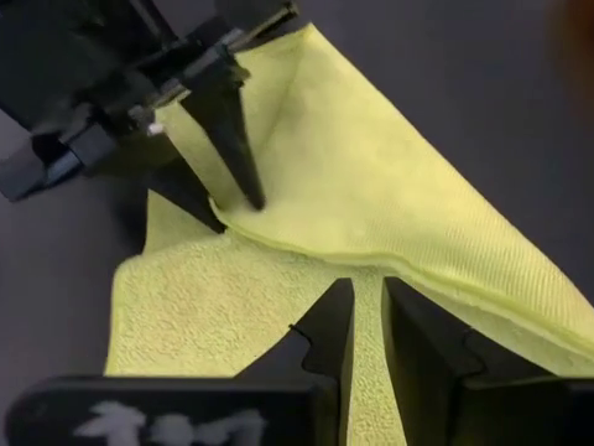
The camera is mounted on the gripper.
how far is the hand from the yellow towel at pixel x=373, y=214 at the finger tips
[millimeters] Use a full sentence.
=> The yellow towel at pixel x=373, y=214 is located 122 millimeters from the end effector's fingertips.
